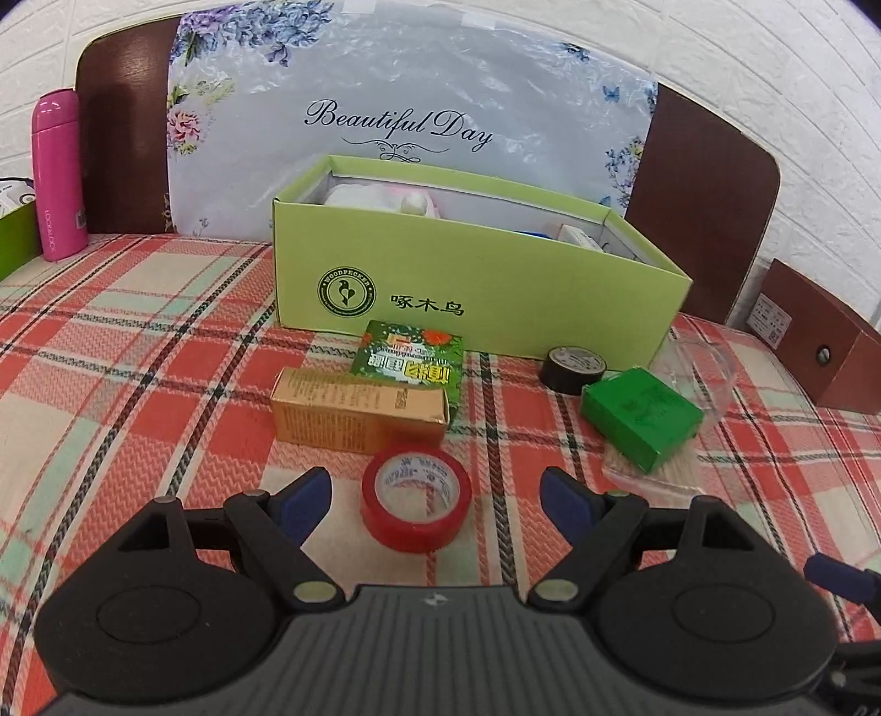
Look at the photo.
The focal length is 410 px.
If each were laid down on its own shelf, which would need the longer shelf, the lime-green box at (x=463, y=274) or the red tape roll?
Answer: The lime-green box.
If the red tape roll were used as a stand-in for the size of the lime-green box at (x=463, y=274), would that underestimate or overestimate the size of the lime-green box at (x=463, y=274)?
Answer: Underestimate.
